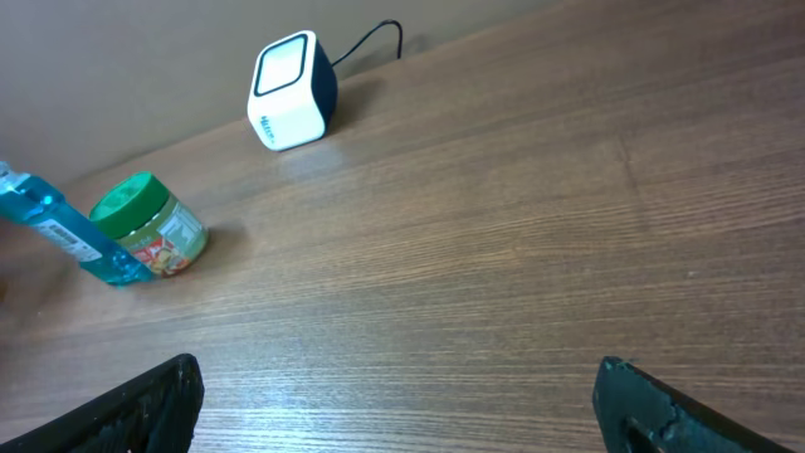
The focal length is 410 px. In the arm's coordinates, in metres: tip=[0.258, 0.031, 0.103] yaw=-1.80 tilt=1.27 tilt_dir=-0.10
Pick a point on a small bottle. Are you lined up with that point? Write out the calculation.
Small bottle: at (34, 206)
Spot straight below the gripper: below the picture
Error right in the picture ≈ -0.353 m
Error up in the picture ≈ 0.225 m
Picture right, in the arm's axes = (cos(yaw), sin(yaw)) = (cos(-1.80), sin(-1.80)) = (-0.227, -0.974)
Picture up, in the arm's axes = (-sin(yaw), cos(yaw)) = (0.974, -0.227)
Move = error right × picture right + error up × picture up = -0.353 × (-0.227, -0.974) + 0.225 × (0.974, -0.227) = (0.299, 0.293) m
New position = tip + move = (0.258, 0.031) + (0.299, 0.293) = (0.557, 0.324) m
Distance to move = √(0.299² + 0.293²) = 0.419 m
Lined up (within 0.02 m)? 0.419 ≥ 0.02, so no
